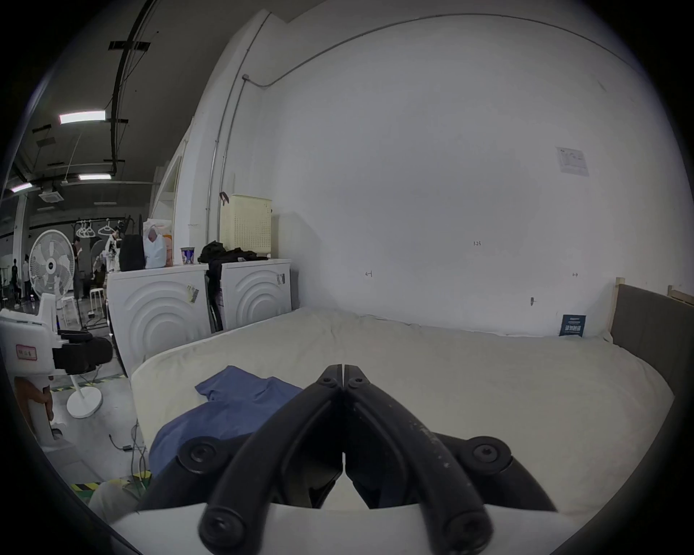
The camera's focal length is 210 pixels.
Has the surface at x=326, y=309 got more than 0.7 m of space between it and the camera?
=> yes
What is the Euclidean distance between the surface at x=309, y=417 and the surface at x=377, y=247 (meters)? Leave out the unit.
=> 1.23
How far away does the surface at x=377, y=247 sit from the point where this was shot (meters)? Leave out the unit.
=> 1.25
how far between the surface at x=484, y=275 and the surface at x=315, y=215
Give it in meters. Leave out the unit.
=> 1.21
